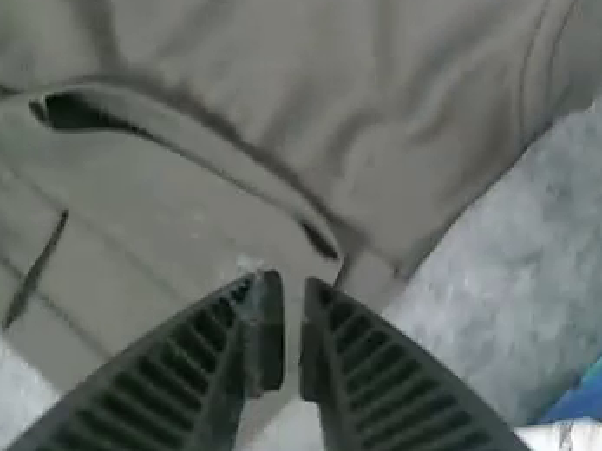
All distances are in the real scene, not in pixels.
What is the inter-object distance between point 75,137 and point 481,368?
151 mm

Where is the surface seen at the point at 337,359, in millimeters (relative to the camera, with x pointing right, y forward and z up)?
(5, 113, -19)

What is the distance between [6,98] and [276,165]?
0.276 ft

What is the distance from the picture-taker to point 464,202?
256 mm

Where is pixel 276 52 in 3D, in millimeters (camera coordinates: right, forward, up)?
(-8, 243, 54)

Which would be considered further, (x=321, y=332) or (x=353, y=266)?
(x=353, y=266)

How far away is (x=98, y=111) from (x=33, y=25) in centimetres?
3.2

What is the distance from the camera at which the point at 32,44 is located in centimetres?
23.6

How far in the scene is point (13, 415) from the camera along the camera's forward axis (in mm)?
258

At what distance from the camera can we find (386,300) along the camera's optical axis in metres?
0.26

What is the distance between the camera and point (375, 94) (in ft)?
0.81

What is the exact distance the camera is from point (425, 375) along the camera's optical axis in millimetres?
107

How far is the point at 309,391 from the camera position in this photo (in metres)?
0.12

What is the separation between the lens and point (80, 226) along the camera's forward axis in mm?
249

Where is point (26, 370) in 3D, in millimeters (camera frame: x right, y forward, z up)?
(-87, 256, -46)

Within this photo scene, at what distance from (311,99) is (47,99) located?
8.0 centimetres

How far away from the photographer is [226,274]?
25.5 cm

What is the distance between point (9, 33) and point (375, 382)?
179mm

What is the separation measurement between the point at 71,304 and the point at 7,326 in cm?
2.1

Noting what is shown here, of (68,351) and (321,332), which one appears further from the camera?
(68,351)
